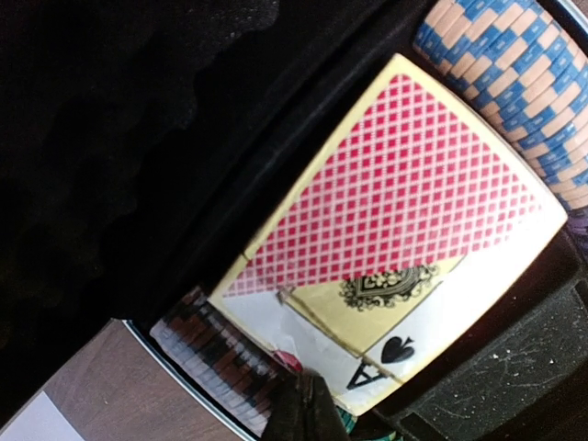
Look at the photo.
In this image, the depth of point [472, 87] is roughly 0.070m.
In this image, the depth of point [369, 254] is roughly 0.082m.
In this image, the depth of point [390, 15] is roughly 0.064m.
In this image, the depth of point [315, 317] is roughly 0.089m.
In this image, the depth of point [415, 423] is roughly 0.116m.
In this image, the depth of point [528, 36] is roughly 0.052m.
